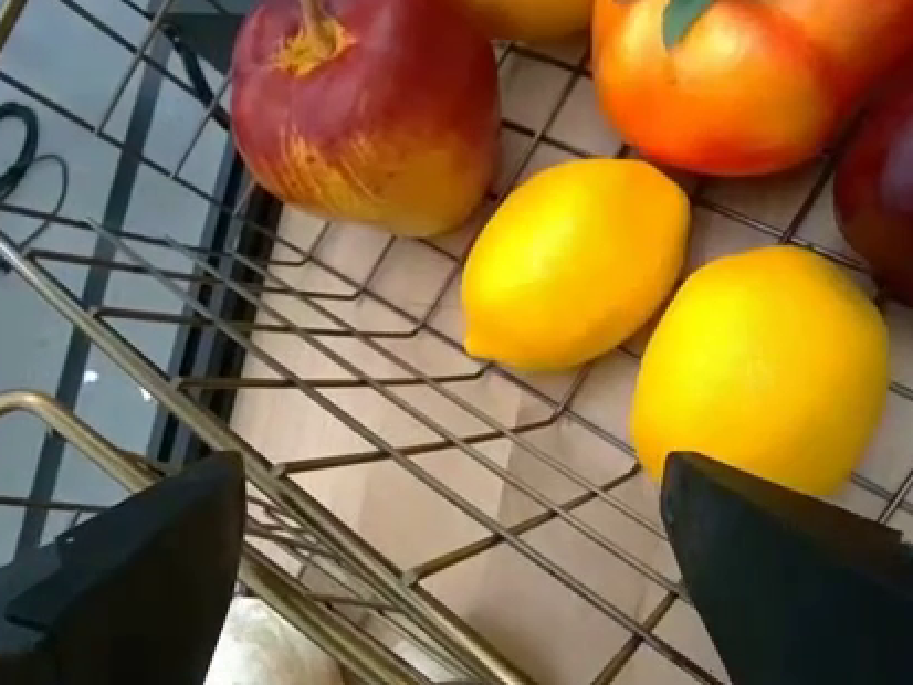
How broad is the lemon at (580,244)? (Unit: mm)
It's about 57 millimeters across.
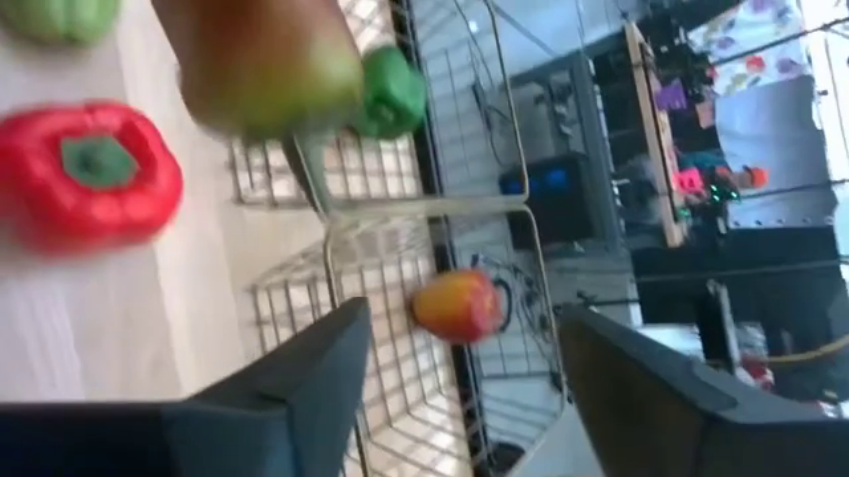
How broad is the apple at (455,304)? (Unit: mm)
It's about 88 millimeters across.
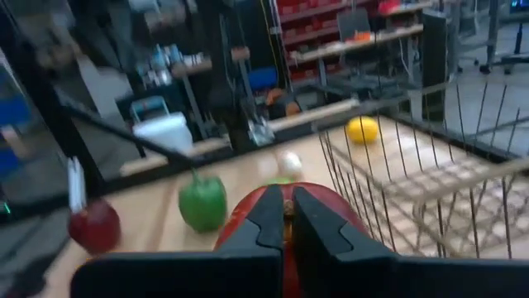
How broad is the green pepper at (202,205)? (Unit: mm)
It's about 70 millimeters across.
